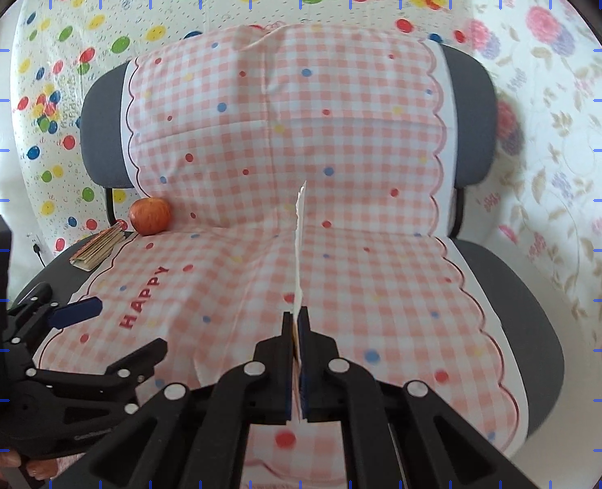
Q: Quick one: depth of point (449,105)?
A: about 31.0 cm
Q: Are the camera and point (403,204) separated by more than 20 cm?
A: yes
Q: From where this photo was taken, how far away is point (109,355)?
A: about 18.2 cm
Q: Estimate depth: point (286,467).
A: about 13.2 cm
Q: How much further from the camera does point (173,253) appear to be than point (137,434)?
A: about 30.2 cm
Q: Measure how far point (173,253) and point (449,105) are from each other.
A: about 49.6 cm
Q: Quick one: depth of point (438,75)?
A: about 29.6 cm
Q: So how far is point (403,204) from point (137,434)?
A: about 43.3 cm
